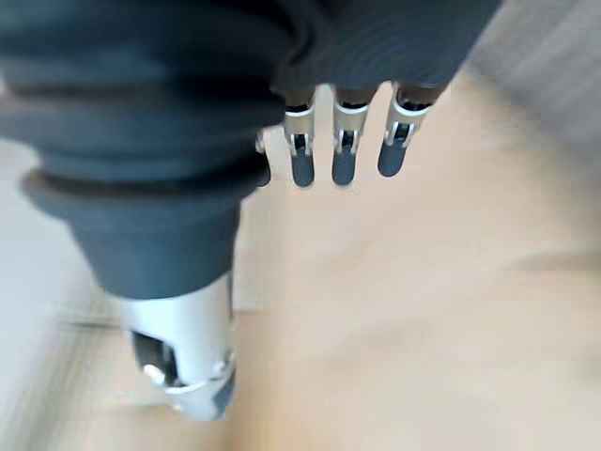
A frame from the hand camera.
**Question:** Is the distance from the camera to the surface at (102,412) smaller than the distance from the camera to the surface at (395,399)?
a. No
b. Yes
**Answer:** a

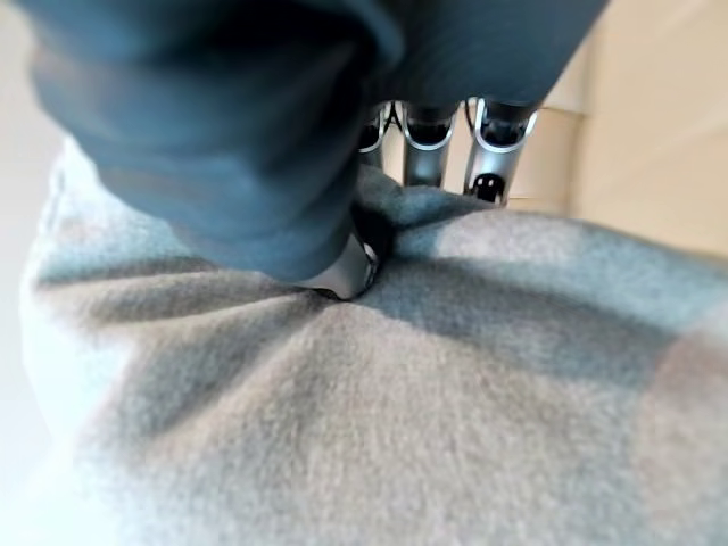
**Question:** Is the distance from the camera to the surface at (289,495) smaller than the distance from the camera to the surface at (411,152)?
a. Yes
b. No
**Answer:** a

